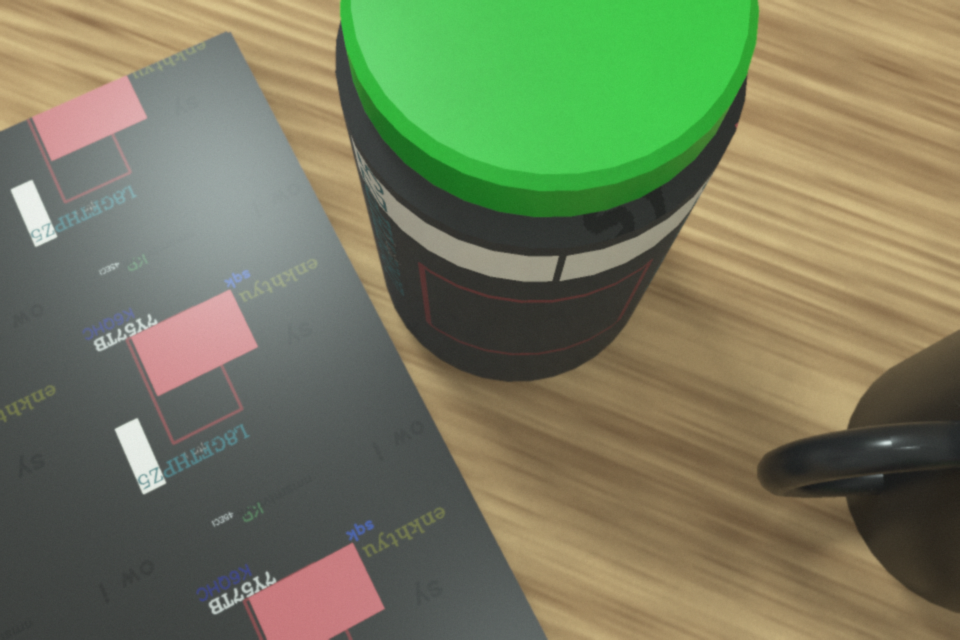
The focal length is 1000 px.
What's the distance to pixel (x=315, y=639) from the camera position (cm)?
~25.4 centimetres.
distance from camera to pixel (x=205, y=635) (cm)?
~25.4 centimetres.
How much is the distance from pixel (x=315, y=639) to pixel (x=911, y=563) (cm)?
~15.3 centimetres.
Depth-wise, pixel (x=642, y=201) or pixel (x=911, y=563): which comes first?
Pixel (x=642, y=201).
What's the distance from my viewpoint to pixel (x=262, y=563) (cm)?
~25.9 centimetres.
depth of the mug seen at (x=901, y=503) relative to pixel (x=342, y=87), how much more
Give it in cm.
~6.2 centimetres.
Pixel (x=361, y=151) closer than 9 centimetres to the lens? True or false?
False.
